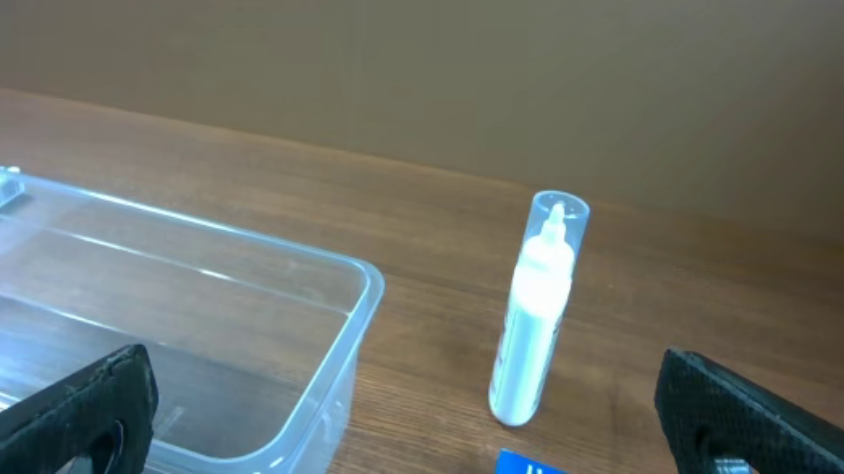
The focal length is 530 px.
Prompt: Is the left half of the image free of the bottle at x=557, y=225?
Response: yes

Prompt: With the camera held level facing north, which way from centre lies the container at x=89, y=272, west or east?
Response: west

